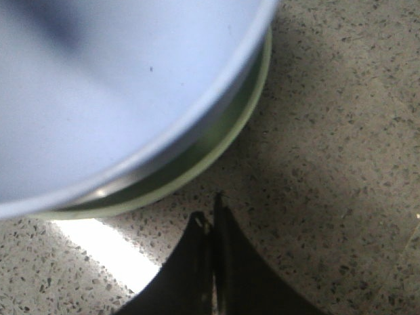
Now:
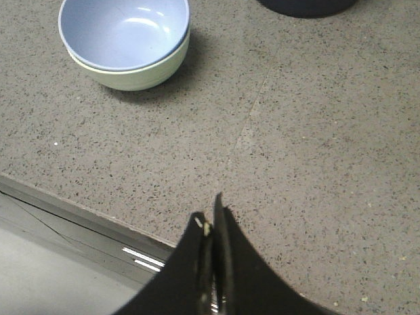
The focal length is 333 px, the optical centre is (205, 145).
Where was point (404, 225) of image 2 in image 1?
out of view
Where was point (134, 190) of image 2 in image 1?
out of view
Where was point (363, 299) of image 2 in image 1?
out of view
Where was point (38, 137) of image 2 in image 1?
out of view
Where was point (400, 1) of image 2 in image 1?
out of view
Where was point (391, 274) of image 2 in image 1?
out of view
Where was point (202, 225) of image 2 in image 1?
on the gripper
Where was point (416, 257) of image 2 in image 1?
out of view
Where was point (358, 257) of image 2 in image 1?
out of view
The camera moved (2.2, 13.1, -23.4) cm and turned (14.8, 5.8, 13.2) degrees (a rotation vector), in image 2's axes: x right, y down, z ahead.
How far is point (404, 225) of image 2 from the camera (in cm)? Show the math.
Same point in image 1: out of view, so can't triangulate
Depth ~ 28.4 cm
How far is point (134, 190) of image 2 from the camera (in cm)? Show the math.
Same point in image 1: out of view, so can't triangulate
Depth ~ 31.6 cm
